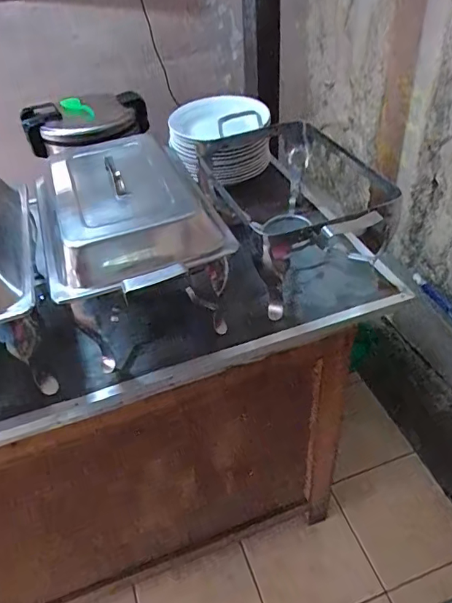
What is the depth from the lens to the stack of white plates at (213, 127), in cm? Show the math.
Opposite edges: (168, 141), (268, 141)
Physical size parallel to the image plane ≈ 22.4 cm
Size in pixels = 268 - 168 = 100 px
Focal length ≈ 470 px
Distance = focal length · physical size / size in pixels = 470 · 22.4 / 100 = 105.3 cm
